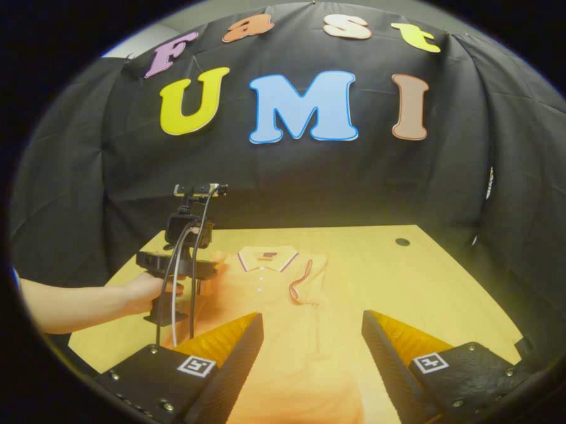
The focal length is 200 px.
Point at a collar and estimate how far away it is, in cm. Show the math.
Location: (269, 257)
Edges: (239, 259), (294, 258)
Apparent span = sqrt((294 - 239)^2 + (259 - 258)^2) = 55 px
Actual span ≈ 15.7 cm
Depth = focal length * actual span / apparent span = 200 * 15.7 / 55 = 57.1 cm
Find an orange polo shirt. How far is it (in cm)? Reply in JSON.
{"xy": [311, 383], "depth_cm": 23.5}
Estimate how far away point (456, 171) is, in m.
0.608
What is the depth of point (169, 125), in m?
0.497
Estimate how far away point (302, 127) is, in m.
0.568
